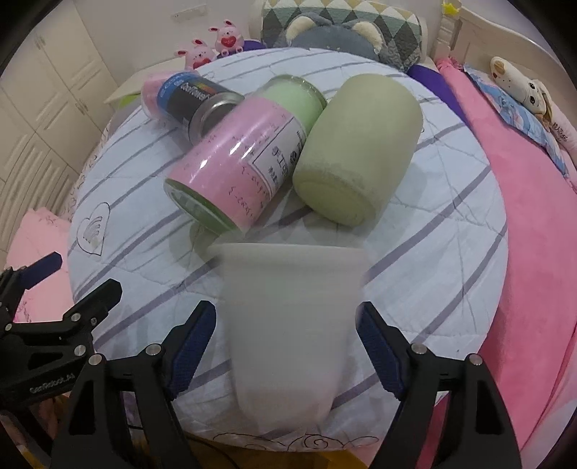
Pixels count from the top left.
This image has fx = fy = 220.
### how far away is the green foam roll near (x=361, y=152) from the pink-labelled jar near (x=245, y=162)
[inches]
2.5 in

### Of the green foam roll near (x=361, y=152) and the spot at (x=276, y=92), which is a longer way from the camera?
the spot at (x=276, y=92)

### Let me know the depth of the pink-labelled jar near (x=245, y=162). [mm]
119 mm

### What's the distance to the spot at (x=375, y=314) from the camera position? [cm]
9.8 cm

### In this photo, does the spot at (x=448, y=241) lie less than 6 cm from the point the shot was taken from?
no

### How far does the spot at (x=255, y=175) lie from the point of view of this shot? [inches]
4.8 in

